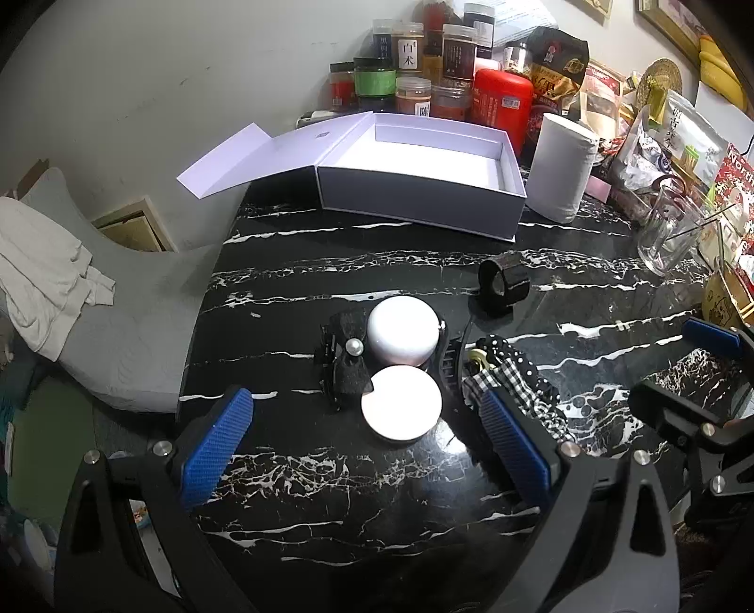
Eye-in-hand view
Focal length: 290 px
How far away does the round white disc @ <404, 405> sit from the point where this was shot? 18.0 centimeters
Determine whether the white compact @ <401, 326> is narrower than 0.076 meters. Yes
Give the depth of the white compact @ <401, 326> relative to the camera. 20.0 centimeters
